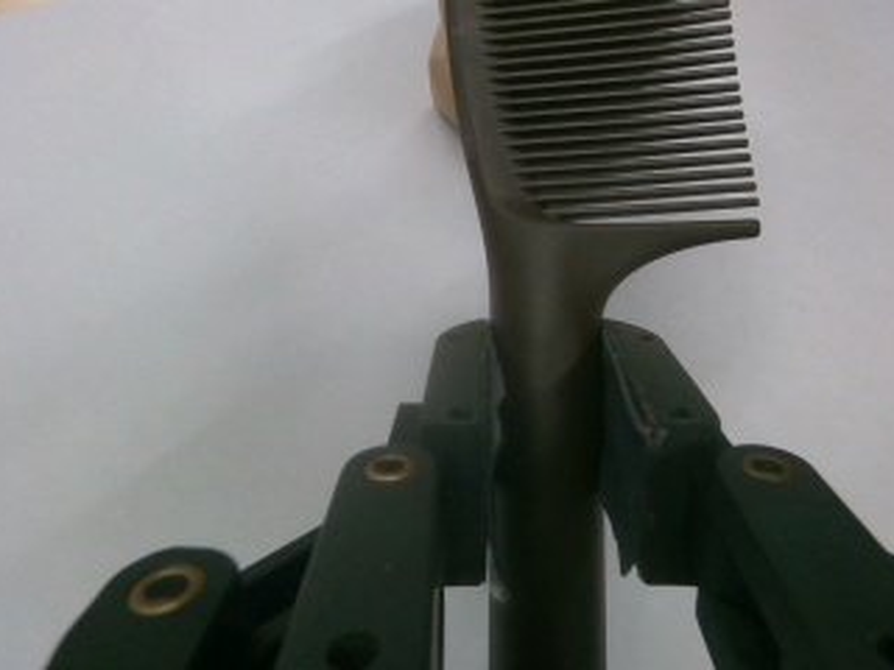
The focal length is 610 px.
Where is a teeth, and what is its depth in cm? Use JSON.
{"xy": [610, 71], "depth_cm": 9.3}
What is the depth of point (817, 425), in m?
0.192
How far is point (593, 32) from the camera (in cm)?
9.4
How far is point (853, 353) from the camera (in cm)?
20.9
